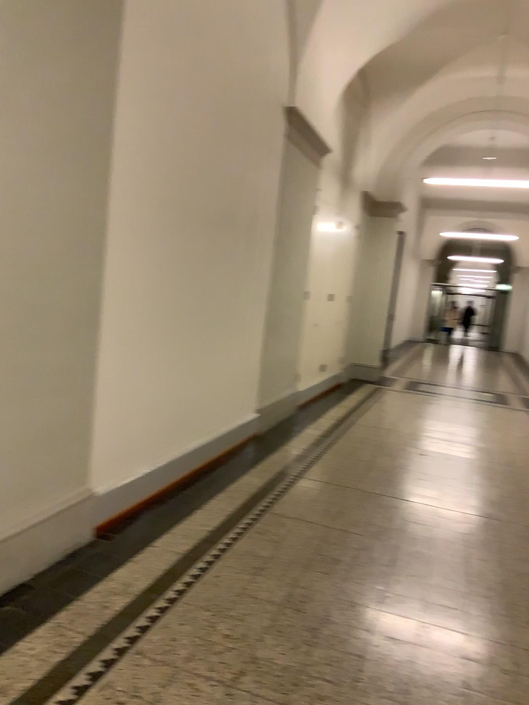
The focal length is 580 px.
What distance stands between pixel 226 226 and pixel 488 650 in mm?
2953

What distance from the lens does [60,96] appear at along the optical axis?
2396 mm

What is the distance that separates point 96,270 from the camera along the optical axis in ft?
9.15

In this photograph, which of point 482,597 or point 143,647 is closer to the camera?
point 143,647

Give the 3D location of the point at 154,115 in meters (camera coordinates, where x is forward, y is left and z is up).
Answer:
(3.07, 0.57, 1.20)

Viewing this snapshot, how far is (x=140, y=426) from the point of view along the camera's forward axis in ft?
11.2

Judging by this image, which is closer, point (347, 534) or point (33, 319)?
point (33, 319)

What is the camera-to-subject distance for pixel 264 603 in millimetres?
2607

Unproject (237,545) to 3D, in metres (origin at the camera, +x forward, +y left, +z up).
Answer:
(3.16, 0.14, -1.08)

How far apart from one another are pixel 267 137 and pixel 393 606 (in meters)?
3.51

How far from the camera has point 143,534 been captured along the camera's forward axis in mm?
3152

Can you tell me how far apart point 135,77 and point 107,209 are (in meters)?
0.68

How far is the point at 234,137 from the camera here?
4.05m

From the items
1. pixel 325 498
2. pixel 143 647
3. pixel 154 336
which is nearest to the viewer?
pixel 143 647

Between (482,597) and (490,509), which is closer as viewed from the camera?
(482,597)

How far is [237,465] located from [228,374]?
2.34 feet

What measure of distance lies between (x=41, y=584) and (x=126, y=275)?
1515mm

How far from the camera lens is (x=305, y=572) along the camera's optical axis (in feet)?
9.61

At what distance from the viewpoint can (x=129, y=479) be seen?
3352 mm

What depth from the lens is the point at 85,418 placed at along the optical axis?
2869mm

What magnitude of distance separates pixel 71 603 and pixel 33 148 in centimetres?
186

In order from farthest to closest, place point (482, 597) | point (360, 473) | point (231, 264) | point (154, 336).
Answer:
point (360, 473), point (231, 264), point (154, 336), point (482, 597)

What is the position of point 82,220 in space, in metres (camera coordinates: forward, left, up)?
(2.64, 0.82, 0.56)
